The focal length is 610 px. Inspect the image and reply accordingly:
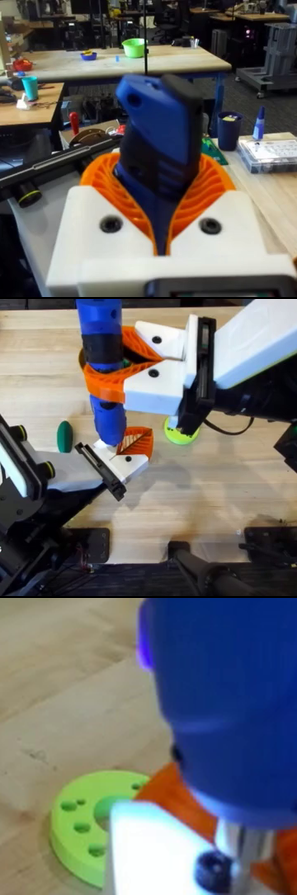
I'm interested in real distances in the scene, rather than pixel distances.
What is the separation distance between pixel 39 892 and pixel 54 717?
0.528 ft

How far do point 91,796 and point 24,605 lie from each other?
0.963 feet

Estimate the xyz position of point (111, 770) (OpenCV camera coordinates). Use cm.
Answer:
(-2.4, 1.5, 39.6)

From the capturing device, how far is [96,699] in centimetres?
48.9

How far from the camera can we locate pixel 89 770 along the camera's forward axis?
42.2 cm

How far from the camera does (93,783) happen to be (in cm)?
38.6

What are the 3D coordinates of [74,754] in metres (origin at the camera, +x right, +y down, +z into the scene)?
(-0.053, 0.006, 0.432)

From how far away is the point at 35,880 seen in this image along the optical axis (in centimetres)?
34.3

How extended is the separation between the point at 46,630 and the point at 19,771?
0.655 feet

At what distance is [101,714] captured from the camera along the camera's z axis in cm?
47.4

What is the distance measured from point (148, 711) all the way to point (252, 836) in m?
0.369

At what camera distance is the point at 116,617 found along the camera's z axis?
1.976 ft

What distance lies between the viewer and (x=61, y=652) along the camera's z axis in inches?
21.11

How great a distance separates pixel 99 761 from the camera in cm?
43.1

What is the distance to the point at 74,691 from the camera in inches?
19.40

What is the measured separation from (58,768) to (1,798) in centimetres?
4.8

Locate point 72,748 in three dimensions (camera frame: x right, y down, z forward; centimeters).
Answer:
(-5.5, 0.1, 43.8)
